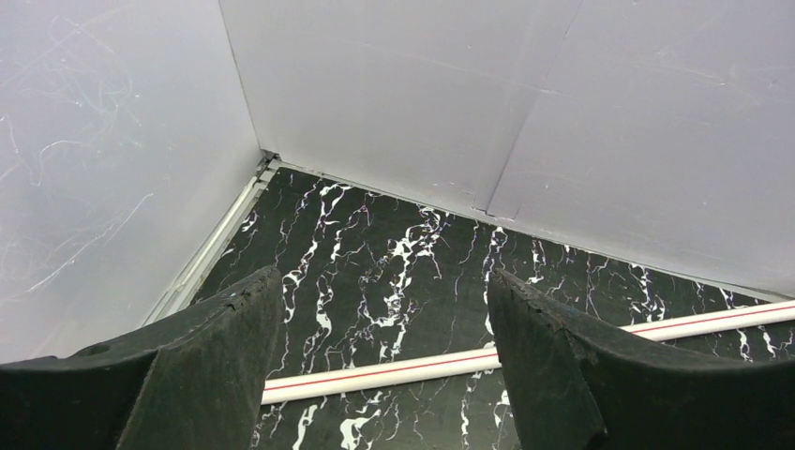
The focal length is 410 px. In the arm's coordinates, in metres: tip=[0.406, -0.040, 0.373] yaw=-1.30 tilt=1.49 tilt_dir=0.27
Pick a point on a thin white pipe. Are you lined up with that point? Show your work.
Thin white pipe: pixel (335, 382)
Going straight down, the gripper lands at: (369, 432)
Gap right in the image ≈ -0.041 m
Gap up in the image ≈ 0.051 m
Image right, in the arm's axes = (cos(yaw), sin(yaw)) = (cos(-1.30), sin(-1.30)) = (0.267, -0.964)
Image up, in the arm's axes = (-sin(yaw), cos(yaw)) = (0.964, 0.267)
Move = gap right × image right + gap up × image up = -0.041 × (0.267, -0.964) + 0.051 × (0.964, 0.267) = (0.038, 0.053) m
New position = tip + move = (0.406, -0.040) + (0.038, 0.053) = (0.444, 0.013) m
Length of the move = √(0.038² + 0.053²) = 0.065 m
Lined up (within 0.02 m)? 0.065 ≥ 0.02, so no
